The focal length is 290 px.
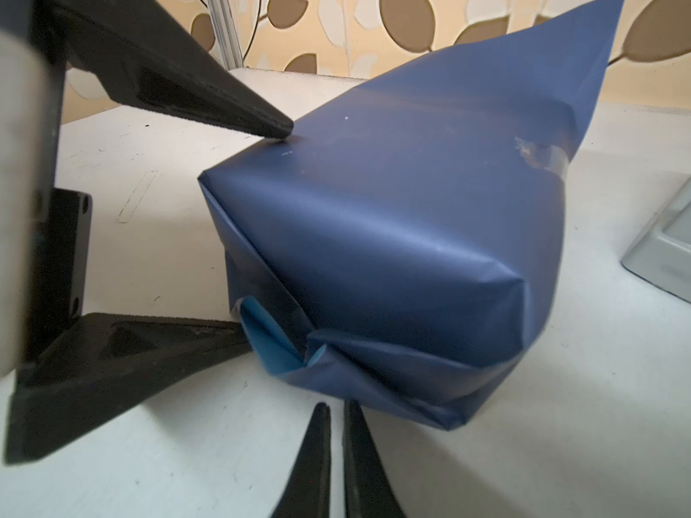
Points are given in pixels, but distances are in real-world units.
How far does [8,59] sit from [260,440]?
0.13 metres

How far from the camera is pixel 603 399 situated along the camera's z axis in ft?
0.42

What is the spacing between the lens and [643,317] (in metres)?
0.15

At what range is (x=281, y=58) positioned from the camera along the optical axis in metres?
0.62

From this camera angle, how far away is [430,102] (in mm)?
158

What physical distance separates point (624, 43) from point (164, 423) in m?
0.57

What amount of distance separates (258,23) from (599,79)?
0.67m

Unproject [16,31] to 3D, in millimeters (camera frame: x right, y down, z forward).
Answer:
(-76, -49, 63)

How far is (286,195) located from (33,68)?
0.07 m

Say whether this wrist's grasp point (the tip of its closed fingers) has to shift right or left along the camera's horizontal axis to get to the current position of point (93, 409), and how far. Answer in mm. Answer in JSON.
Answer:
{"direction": "left", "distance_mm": 70}

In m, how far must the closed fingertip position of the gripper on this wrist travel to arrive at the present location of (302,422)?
0.04

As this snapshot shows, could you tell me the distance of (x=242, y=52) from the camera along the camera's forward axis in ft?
2.20

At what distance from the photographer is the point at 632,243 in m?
0.19

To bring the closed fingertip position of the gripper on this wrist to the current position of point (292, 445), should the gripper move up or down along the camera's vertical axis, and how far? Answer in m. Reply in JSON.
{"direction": "down", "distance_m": 0.023}

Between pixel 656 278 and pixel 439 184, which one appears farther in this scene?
pixel 656 278

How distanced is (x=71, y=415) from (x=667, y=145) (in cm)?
45.5

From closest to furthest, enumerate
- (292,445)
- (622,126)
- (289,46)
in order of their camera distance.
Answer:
(292,445)
(622,126)
(289,46)

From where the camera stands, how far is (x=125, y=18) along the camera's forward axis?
0.07m

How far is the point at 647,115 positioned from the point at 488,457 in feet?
1.40

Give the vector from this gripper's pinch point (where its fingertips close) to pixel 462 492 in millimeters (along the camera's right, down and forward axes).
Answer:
(46, 30, 12)

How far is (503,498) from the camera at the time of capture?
106 mm

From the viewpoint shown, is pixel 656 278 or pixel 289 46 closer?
pixel 656 278

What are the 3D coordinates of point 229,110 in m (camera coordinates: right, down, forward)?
(-0.046, -0.055, 0.111)

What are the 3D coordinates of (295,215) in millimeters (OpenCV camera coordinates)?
(-17, -14, 95)

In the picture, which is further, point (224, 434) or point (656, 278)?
point (656, 278)

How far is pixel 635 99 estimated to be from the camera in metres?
0.38

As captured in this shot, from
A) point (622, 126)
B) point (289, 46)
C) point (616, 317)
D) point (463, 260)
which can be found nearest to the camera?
point (463, 260)
